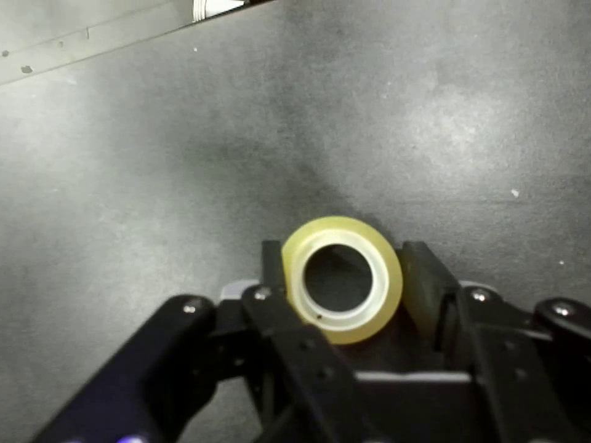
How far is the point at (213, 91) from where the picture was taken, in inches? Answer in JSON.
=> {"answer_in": 7.6}
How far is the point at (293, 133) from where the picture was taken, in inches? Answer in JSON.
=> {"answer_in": 7.3}
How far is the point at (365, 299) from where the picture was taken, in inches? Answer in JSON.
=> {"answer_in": 6.9}
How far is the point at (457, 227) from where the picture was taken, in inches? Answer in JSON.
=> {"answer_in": 6.9}
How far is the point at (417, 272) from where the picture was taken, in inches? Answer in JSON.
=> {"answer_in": 6.1}
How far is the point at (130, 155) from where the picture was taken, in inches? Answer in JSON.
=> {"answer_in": 7.7}
